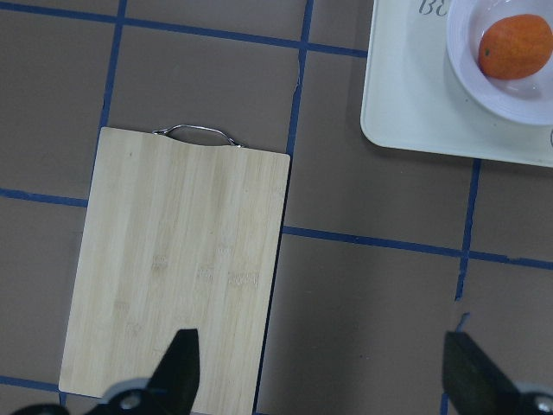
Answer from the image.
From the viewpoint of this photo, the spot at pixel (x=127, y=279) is 50.3 cm away.
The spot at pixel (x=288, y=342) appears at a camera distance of 50.7 cm.
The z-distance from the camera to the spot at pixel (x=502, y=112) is 49.1 cm.
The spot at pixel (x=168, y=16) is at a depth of 51.6 cm.
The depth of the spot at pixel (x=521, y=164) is 51.3 cm.
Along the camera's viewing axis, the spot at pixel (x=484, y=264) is 50.7 cm out.
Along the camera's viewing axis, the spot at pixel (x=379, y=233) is 50.9 cm out.
